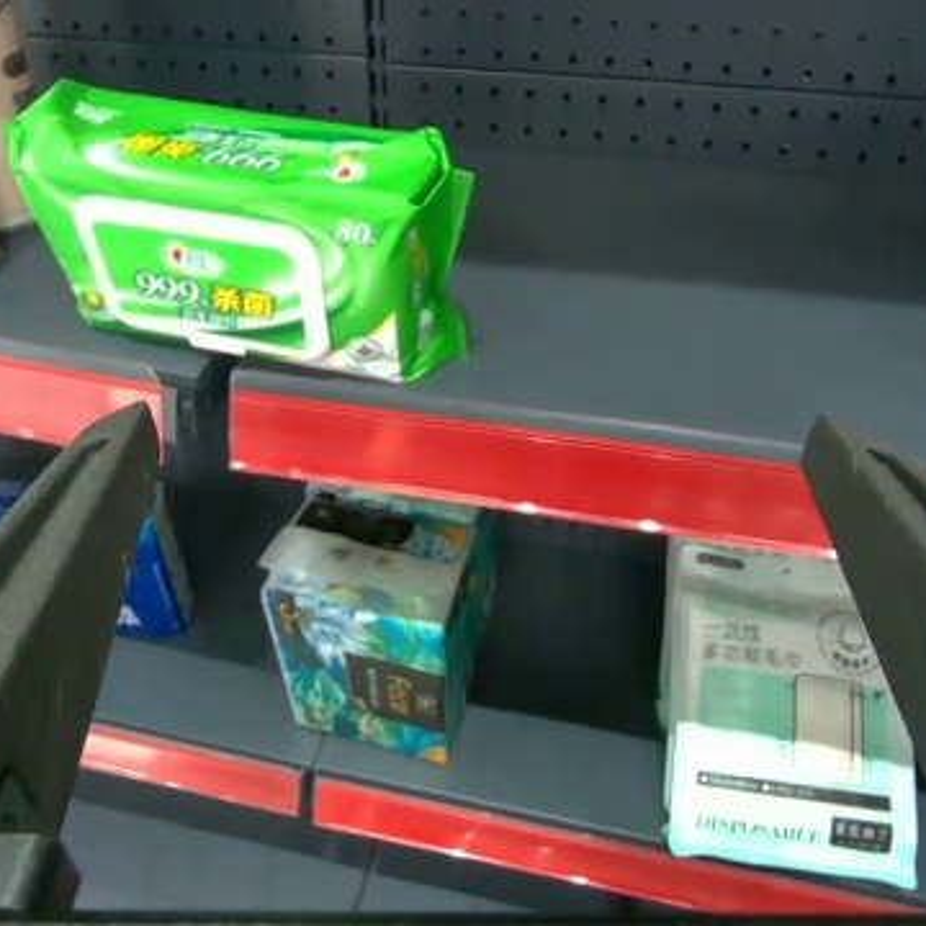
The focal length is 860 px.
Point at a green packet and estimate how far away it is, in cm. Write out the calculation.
Location: (250, 230)
Edge pixels: (29, 202), (452, 260)
Apparent span = sqrt((452 - 29)**2 + (260 - 202)**2) = 427 px
Real span ~ 19.0 cm
Distance from the camera = focal length * real span / apparent span = 860 * 19.0 / 427 = 38.3 cm
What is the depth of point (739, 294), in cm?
46.3
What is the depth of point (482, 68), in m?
0.578
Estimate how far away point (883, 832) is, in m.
0.610
